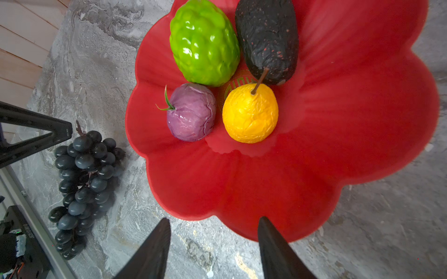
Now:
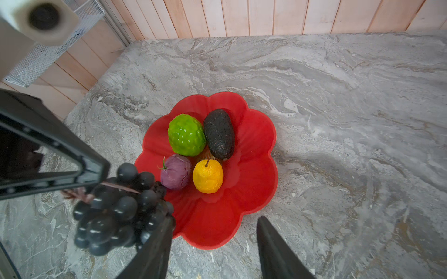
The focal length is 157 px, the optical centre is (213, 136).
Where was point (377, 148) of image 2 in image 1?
out of view
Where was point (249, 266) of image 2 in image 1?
[323, 256]
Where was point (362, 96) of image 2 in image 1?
out of view
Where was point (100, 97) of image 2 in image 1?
[82, 14]
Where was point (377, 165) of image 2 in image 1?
out of view
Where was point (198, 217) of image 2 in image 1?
[235, 180]
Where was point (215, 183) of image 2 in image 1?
[268, 125]
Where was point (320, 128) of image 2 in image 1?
out of view
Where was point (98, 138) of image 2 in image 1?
[89, 71]
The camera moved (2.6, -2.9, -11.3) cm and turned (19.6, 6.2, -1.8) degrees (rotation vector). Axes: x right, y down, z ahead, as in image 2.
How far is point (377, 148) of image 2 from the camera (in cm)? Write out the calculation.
Same point in image 1: out of view, so can't triangulate
Depth ≈ 23.6 cm
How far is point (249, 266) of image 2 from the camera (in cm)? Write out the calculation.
Same point in image 1: (323, 256)
Lens distortion: small, but non-square pixels can throw off triangulation
Depth ≈ 21.4 cm
